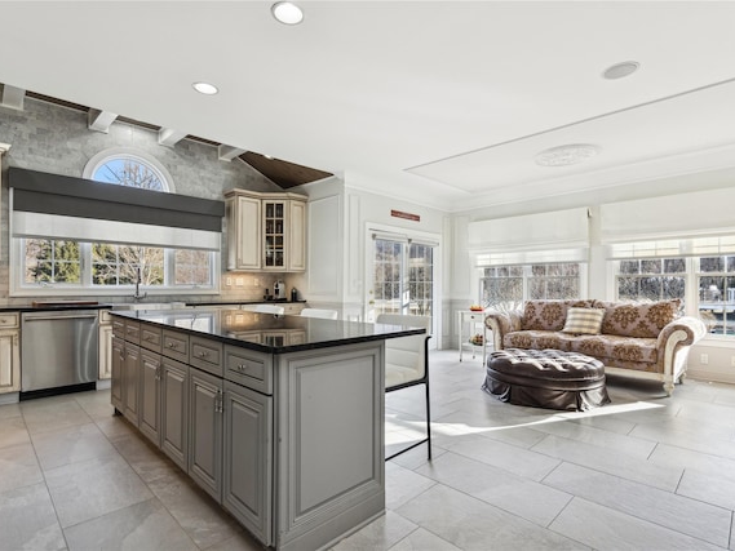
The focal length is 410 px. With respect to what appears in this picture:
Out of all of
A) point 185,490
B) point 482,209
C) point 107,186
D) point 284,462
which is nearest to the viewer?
point 284,462

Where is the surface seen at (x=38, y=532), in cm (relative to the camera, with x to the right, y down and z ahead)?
(-149, 116, 184)

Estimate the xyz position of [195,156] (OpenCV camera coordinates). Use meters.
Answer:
(-2.38, -1.65, 5.66)

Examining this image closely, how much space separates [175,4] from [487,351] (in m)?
5.88

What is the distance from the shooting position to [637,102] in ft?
11.4

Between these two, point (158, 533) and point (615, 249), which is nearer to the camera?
point (158, 533)

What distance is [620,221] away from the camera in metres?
5.36

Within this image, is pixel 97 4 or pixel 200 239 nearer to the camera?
pixel 97 4

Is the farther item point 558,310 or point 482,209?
point 482,209

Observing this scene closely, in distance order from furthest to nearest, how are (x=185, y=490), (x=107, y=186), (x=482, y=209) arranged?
1. (x=482, y=209)
2. (x=107, y=186)
3. (x=185, y=490)

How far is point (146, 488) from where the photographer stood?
87.7 inches

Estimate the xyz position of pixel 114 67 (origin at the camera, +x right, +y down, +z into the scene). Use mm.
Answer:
(-1833, -1506, 2953)

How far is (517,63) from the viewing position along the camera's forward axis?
2.90 m

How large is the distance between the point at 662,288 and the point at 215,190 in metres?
6.10

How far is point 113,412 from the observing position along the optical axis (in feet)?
11.6

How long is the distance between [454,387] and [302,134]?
3.14 meters

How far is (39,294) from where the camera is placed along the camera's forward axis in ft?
14.5

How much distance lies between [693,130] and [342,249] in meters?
4.08

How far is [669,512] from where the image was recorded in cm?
200

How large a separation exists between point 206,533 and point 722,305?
5.74m

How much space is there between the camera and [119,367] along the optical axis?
3200 millimetres

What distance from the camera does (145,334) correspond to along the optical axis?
270 cm

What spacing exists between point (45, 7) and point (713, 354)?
680cm
